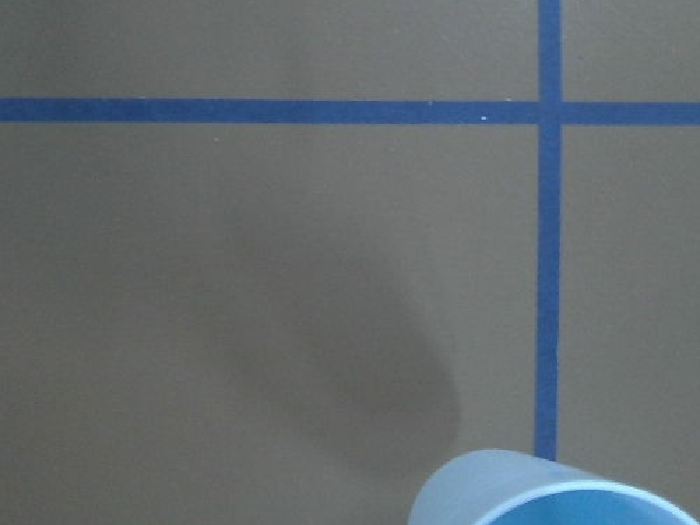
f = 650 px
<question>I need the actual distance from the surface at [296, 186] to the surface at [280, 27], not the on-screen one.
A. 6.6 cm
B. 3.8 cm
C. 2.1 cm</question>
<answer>A. 6.6 cm</answer>
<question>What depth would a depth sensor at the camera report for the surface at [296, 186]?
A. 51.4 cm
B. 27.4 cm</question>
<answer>B. 27.4 cm</answer>
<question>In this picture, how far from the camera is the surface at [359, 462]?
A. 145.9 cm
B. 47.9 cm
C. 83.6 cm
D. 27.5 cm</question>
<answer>D. 27.5 cm</answer>
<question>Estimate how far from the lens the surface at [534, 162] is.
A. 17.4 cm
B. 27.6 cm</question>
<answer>B. 27.6 cm</answer>
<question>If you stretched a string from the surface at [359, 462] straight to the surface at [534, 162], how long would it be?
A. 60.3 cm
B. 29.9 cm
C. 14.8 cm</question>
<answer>C. 14.8 cm</answer>
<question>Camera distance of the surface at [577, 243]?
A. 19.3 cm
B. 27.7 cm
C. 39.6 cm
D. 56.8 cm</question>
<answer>B. 27.7 cm</answer>
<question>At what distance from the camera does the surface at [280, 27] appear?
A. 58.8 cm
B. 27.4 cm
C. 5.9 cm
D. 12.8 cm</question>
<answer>B. 27.4 cm</answer>
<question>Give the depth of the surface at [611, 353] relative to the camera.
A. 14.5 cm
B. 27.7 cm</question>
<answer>B. 27.7 cm</answer>
